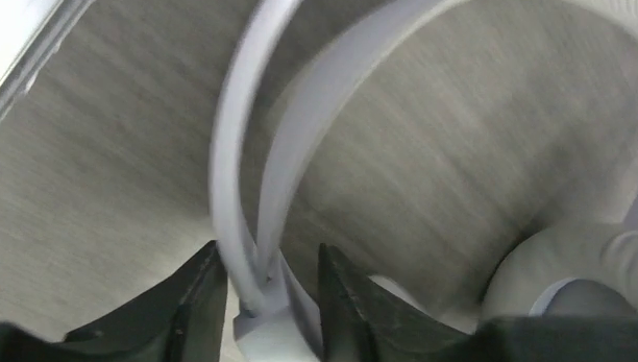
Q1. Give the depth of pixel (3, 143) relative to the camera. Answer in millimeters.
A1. The depth is 122 millimeters.

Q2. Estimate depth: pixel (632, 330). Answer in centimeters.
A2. About 3.5 centimeters from the camera.

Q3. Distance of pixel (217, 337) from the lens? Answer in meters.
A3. Close to 0.114 meters.

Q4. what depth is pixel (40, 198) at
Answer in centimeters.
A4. Pixel (40, 198) sits about 13.1 centimeters away.

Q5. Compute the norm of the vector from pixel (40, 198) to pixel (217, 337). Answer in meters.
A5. Estimated: 0.072 meters.

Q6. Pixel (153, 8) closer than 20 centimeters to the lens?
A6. yes

